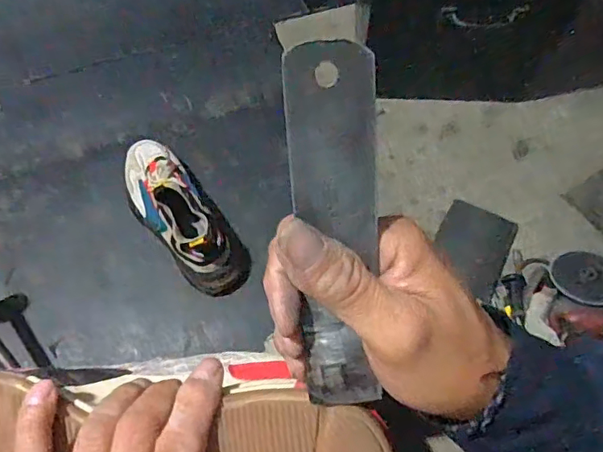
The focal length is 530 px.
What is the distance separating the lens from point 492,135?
3.063 feet

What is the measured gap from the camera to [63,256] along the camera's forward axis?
81.4 cm

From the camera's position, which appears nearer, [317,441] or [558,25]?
[317,441]

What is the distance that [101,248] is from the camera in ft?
2.716

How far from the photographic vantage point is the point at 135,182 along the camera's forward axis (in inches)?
31.74

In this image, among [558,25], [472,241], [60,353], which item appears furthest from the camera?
[558,25]

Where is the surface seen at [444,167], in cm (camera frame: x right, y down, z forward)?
(24.5, -10.0, 90.8)

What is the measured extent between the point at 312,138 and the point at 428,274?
7.2 cm

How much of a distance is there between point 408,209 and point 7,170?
661 millimetres

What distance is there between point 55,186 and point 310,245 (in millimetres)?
784

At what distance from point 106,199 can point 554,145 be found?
0.764m

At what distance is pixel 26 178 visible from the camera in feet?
2.838

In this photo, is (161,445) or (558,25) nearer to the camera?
(161,445)

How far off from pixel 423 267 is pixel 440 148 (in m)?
0.740

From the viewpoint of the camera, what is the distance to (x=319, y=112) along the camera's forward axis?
200mm

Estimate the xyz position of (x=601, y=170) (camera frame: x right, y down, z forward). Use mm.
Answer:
(509, -95, 898)

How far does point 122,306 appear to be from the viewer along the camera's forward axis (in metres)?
0.784

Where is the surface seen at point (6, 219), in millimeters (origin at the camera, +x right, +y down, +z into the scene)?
(-461, -11, 830)

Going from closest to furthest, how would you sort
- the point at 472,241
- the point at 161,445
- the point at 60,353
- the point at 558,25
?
the point at 161,445 < the point at 60,353 < the point at 472,241 < the point at 558,25

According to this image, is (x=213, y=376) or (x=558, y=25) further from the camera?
(x=558, y=25)

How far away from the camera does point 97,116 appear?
3.015 feet

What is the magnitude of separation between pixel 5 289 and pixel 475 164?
770 millimetres

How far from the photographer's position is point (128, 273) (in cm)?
81.2
